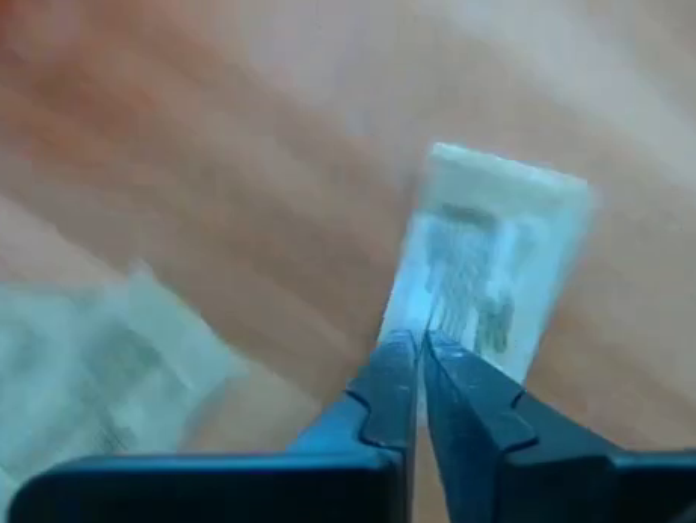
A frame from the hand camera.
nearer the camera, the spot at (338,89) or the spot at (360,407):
The spot at (360,407)
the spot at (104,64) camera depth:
4 inches
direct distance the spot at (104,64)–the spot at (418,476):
5 inches
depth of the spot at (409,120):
4 inches
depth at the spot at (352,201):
4 inches
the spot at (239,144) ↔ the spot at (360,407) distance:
3 inches
